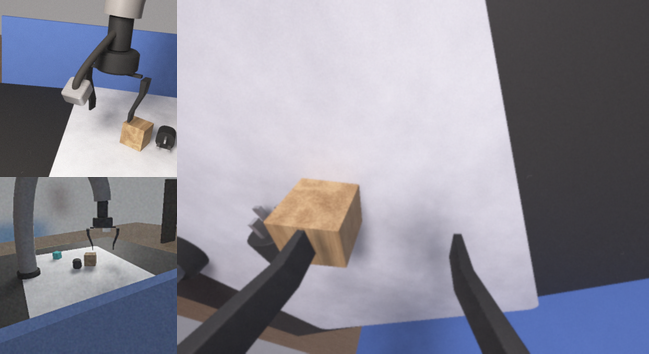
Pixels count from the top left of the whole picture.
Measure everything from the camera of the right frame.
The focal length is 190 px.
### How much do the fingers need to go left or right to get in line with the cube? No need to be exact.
Left: 0.04 m

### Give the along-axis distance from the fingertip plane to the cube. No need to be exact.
0.02 m

